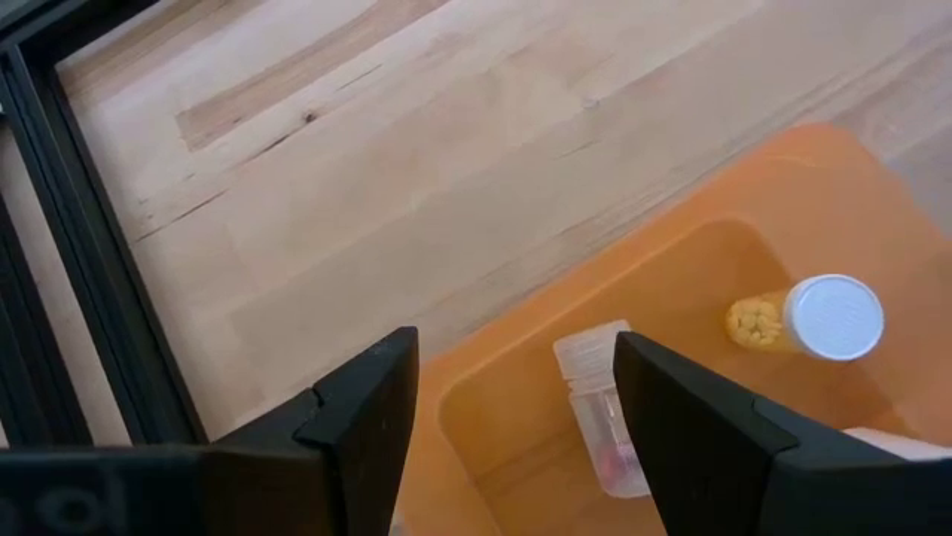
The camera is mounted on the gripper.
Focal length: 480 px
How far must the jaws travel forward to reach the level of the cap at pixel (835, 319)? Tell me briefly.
3.7 cm from the fingertips.
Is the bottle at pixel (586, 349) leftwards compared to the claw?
No.
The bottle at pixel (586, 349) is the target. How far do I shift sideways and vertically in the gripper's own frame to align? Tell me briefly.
It's 3.2 cm right and 3.9 cm down.
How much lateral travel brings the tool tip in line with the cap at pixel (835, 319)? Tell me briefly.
10.0 cm right or so.
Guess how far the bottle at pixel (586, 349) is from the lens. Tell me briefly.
Close to 19.1 cm.
